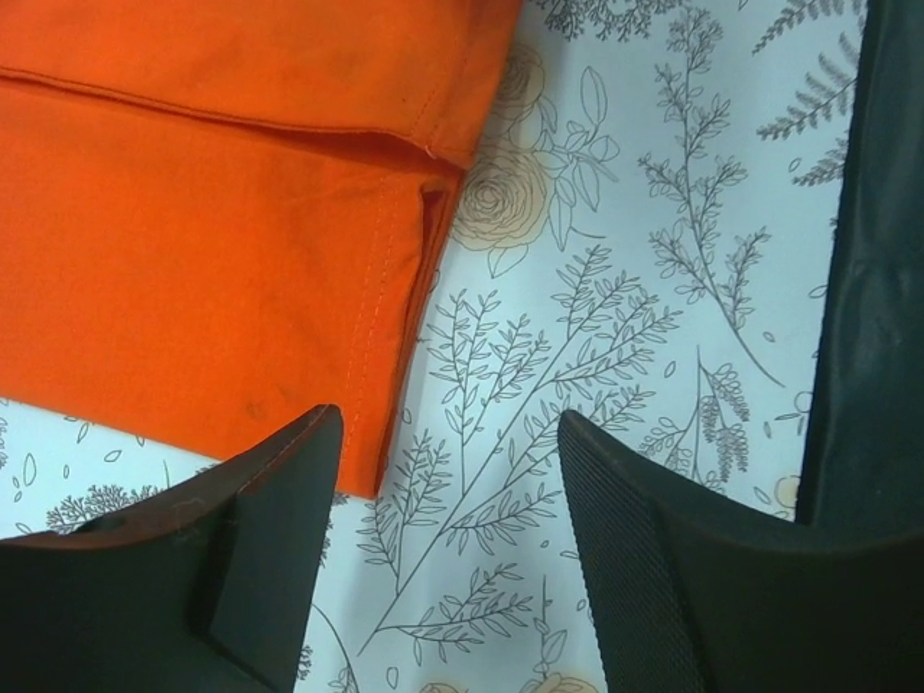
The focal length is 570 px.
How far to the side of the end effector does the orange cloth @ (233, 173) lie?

7 cm to the left.

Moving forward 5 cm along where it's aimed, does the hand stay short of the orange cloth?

yes

